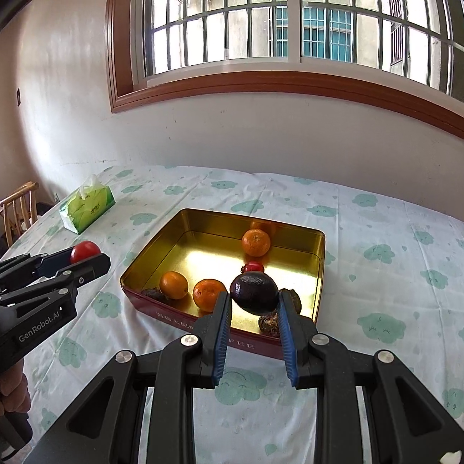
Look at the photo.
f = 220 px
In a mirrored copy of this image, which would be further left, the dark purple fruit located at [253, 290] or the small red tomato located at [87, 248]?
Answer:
The dark purple fruit
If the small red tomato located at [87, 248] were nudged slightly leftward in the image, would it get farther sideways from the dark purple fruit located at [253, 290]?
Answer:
Yes
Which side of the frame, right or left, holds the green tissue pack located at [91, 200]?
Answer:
Left
